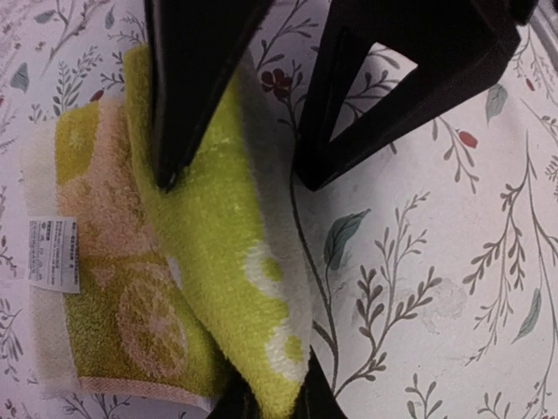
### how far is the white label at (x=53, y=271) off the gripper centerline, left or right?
Left by 0.095 meters.

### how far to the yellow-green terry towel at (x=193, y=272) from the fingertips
~0.047 meters.

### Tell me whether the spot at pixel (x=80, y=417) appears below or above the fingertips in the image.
Below.

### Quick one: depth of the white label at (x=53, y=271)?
~0.100 meters.

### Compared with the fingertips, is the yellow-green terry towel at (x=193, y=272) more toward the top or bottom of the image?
Top.

